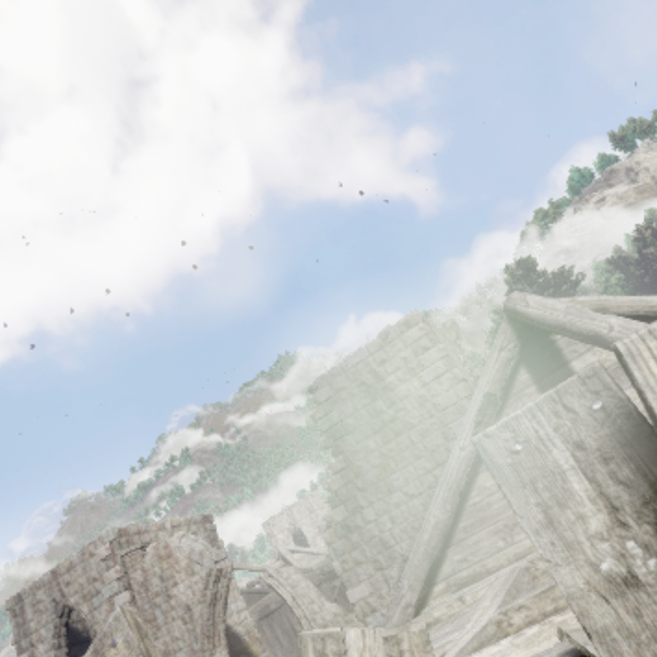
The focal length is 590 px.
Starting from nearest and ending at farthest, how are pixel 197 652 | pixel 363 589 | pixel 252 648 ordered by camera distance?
pixel 363 589 → pixel 197 652 → pixel 252 648

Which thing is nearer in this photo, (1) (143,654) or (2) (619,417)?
(2) (619,417)

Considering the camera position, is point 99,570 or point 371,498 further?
point 99,570

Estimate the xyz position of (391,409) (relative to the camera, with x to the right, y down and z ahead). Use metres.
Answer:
(1.78, 2.39, 17.77)

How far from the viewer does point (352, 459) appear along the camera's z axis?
18.0 metres

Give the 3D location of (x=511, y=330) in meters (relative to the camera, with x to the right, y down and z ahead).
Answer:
(2.72, 0.02, 9.20)

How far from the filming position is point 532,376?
923 cm

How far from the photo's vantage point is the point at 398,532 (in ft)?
55.9

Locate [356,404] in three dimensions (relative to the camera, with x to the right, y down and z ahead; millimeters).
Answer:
(771, 2303, 18261)

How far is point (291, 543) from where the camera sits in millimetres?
53559

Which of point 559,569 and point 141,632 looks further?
point 141,632

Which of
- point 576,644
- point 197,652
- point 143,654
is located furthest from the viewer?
point 197,652

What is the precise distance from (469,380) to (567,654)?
51.0ft

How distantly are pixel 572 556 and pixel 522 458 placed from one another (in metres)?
0.16

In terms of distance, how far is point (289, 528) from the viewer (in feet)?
176

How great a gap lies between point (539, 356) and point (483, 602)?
3.60m

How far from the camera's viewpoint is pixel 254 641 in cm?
2368

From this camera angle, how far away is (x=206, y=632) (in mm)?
18698

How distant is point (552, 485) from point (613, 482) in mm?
93

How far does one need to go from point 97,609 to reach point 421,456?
12.6m

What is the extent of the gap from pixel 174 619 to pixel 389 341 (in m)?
11.5

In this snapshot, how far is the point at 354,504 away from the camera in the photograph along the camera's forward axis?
58.0ft

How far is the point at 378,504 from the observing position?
17406 mm
